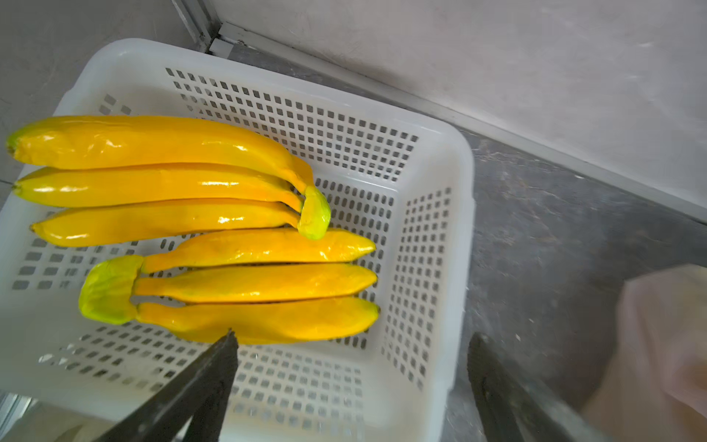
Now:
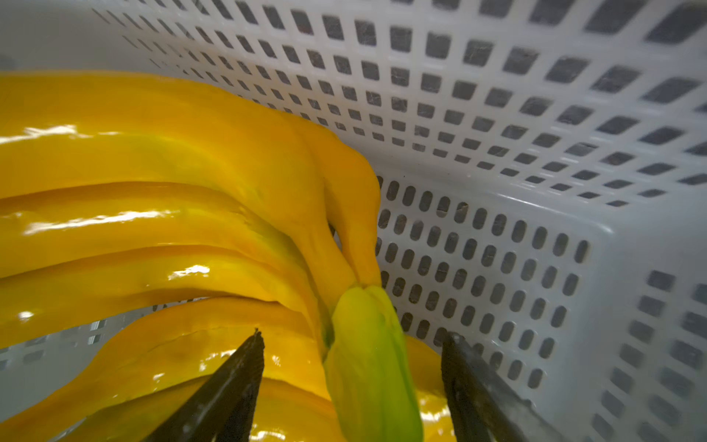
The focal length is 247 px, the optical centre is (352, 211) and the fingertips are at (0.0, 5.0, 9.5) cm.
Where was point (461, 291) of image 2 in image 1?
[349, 222]
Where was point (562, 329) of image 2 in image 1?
[388, 232]
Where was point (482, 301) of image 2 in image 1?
[358, 225]
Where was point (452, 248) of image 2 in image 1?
[344, 204]
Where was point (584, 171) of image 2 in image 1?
[387, 168]
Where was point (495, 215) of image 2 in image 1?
[360, 190]
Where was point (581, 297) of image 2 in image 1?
[392, 218]
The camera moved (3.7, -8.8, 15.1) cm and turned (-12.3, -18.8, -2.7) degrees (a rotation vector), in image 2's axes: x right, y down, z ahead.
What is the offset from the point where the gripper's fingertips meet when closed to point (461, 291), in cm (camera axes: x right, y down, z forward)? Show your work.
In image 1: (349, 222)
Lens distortion: small
Corrected for the turn = (349, 222) rotated by (12.3, 18.8, 2.7) degrees = (434, 169)
Disparity in y = 169 − 291 = -122 px
Pixels from centre = 169 − 211 = -42 px
Depth = (focal length × move down − pixels from centre × move ahead) / disparity = (247 × (-8.8) − (-42) × 15.1) / (-122) = (-2173.6 − (-634.2)) / (-122) = -1539.4 / (-122) = 12.6 cm
Right of the camera ≈ 5.5 cm
Down from the camera ≈ 3.9 cm
Offset = (right, down, depth) − fingertips = (5.5, 3.9, 12.6) − (0.0, 5.0, 9.5) = (5.5, -1.1, 3.1) cm
Would closing now pinch that exact spot? no
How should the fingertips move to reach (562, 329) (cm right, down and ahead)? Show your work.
In image 1: (388, 232)
Lens distortion: small
Corrected for the turn = (388, 232) rotated by (12.3, 18.8, 2.7) degrees = (479, 182)
Disparity in y = 182 − 329 = -147 px
Pixels from centre = 182 − 211 = -29 px
Depth = (focal length × move down − pixels from centre × move ahead) / disparity = (247 × (-8.8) − (-29) × 15.1) / (-147) = (-2173.6 − (-437.9)) / (-147) = -1735.7 / (-147) = 11.8 cm
Right of the camera ≈ 10.0 cm
Down from the camera ≈ 5.3 cm
Offset = (right, down, depth) − fingertips = (10.0, 5.3, 11.8) − (0.0, 5.0, 9.5) = (10.0, 0.3, 2.3) cm
Would closing now pinch that exact spot? no
